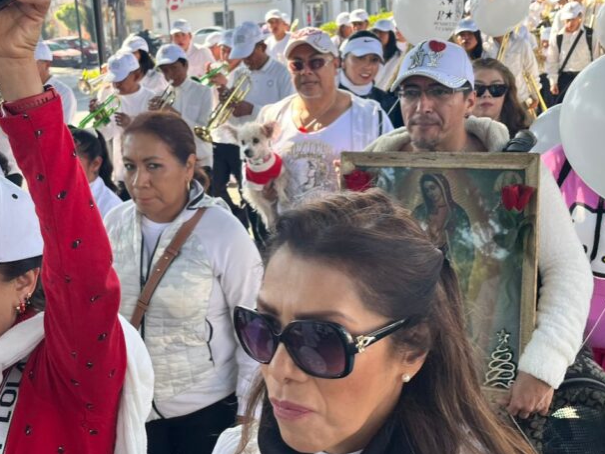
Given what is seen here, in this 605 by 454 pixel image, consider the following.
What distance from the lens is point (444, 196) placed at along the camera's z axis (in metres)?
2.77

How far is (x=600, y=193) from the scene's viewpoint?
9.70ft

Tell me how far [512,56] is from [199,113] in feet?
12.6

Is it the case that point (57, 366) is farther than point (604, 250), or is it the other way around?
point (604, 250)

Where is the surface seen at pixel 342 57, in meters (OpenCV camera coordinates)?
(0.43, -1.80, 7.99)

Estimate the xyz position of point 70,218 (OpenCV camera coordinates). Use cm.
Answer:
(-48, -2, 154)

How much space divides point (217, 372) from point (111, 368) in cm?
138

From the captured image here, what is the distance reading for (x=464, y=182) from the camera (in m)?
2.72

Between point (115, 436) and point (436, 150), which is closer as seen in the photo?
point (115, 436)

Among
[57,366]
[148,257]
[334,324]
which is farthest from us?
[148,257]

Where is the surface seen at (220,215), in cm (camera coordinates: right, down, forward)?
(-34, -5, 314)

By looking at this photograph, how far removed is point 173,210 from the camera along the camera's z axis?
3.13 m

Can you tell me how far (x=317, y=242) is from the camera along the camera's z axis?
1545mm

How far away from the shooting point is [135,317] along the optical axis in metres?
2.95

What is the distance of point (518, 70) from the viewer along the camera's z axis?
8.93 meters

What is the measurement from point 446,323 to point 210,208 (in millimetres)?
1668

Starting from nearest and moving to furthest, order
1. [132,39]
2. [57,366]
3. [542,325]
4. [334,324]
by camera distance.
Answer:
1. [334,324]
2. [57,366]
3. [542,325]
4. [132,39]

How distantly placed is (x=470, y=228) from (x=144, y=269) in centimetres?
129

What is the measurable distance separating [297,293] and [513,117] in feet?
10.1

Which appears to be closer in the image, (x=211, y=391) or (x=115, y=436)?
(x=115, y=436)

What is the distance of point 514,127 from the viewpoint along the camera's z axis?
13.7 feet

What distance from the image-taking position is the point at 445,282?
1.71 meters

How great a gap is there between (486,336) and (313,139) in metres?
2.13
